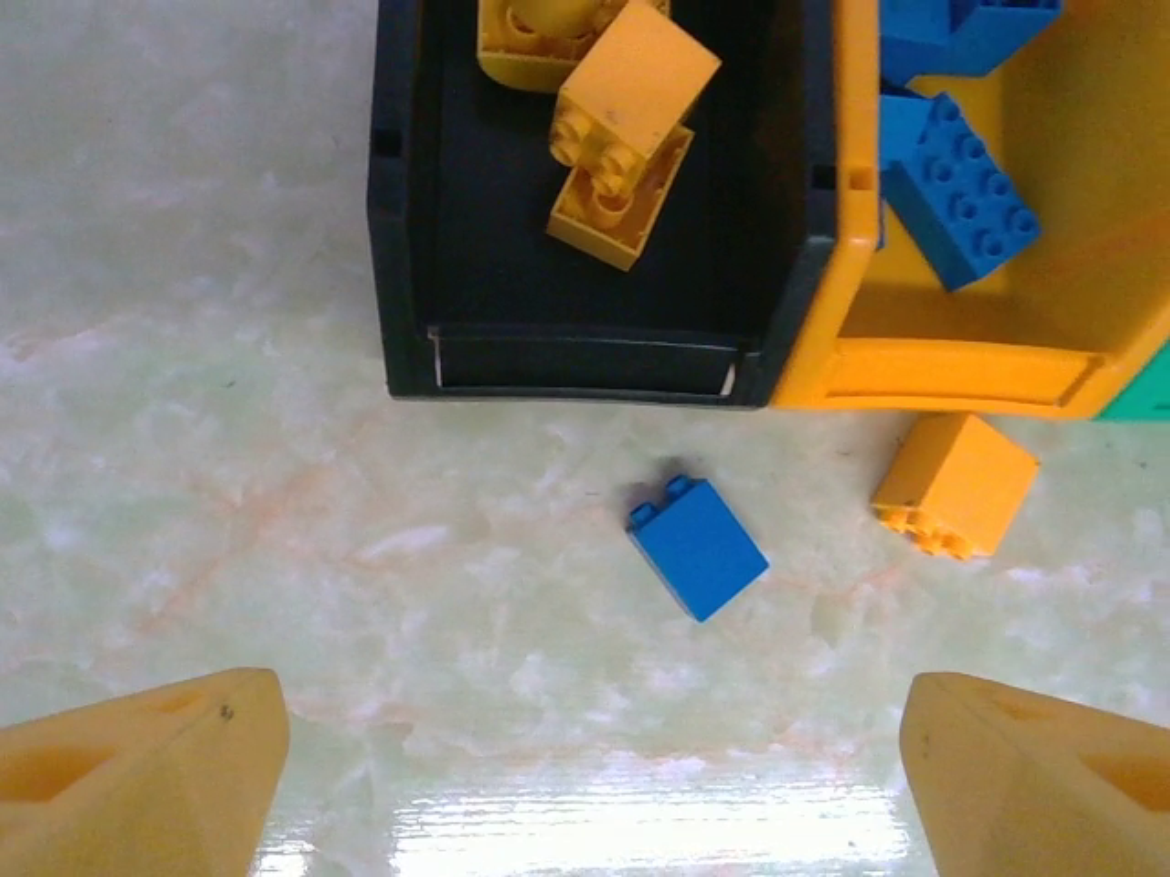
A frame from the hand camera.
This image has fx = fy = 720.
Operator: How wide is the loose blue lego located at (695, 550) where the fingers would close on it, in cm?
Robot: Around 3 cm.
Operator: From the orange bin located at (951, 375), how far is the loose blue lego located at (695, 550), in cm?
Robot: Around 10 cm.
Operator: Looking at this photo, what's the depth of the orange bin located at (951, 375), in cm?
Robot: Around 23 cm.
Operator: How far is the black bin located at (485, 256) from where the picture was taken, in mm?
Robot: Around 249 mm.
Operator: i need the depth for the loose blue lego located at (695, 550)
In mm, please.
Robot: Around 243 mm.
